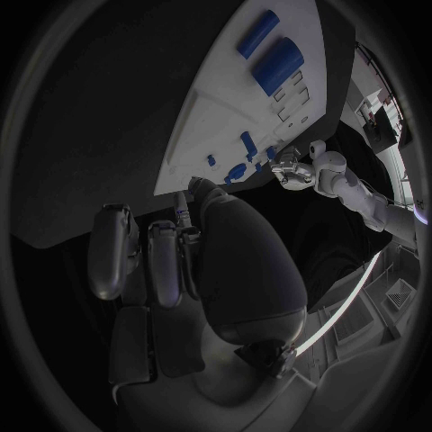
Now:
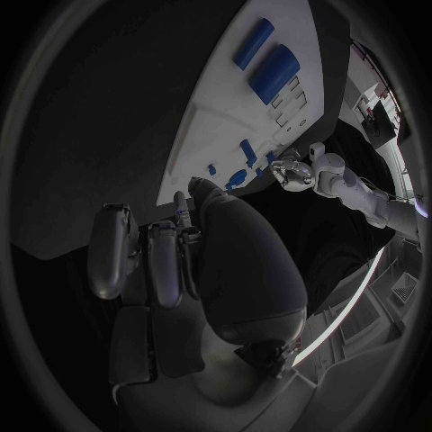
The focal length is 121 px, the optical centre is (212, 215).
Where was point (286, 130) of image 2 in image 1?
[288, 125]
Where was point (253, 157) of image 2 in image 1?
[253, 150]
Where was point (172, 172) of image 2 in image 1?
[170, 160]
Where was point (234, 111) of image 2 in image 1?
[236, 101]
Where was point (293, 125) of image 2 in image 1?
[295, 121]
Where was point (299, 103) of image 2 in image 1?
[301, 99]
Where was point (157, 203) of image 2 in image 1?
[155, 193]
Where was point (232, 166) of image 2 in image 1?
[232, 158]
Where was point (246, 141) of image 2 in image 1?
[247, 133]
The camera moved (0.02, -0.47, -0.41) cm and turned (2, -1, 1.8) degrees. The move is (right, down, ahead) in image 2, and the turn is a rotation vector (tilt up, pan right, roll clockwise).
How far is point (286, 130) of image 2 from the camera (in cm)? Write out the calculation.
Same point in image 1: (288, 125)
Lens distortion: too large to triangulate
Estimated depth: about 23.7 cm
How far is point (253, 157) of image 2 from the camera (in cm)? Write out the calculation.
Same point in image 1: (253, 150)
Lens distortion: too large to triangulate
Estimated depth: about 19.4 cm
